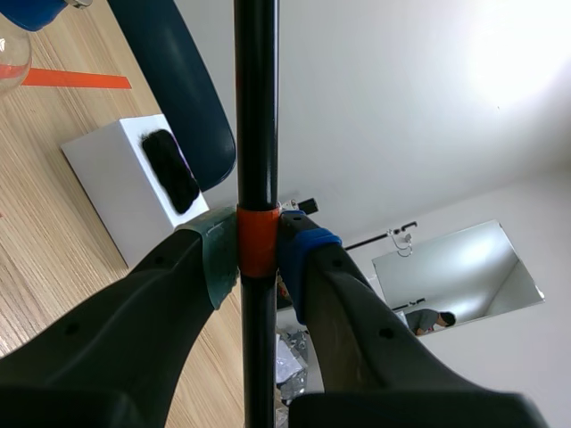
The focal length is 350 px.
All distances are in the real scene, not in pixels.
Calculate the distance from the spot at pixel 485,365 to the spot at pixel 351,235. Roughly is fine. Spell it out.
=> One hundred twenty-four centimetres
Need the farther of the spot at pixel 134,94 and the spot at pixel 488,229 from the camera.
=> The spot at pixel 488,229
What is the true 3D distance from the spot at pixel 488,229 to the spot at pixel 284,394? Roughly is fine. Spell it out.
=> One hundred seventy-nine centimetres
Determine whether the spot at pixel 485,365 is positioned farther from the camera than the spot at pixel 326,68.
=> Yes
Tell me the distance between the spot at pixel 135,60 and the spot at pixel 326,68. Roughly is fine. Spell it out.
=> One hundred eight centimetres
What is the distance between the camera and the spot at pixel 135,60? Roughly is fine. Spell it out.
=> Sixty centimetres
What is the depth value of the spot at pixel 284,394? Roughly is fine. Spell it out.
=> Two hundred centimetres
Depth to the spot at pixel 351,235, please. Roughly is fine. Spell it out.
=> Two hundred sixty-three centimetres
